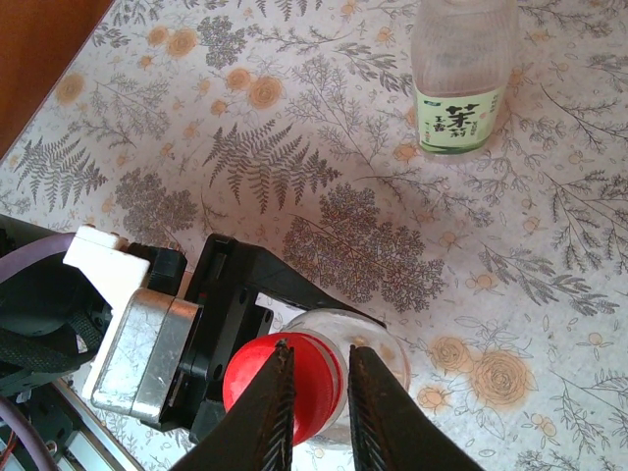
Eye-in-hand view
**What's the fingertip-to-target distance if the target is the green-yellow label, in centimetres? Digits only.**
23.2

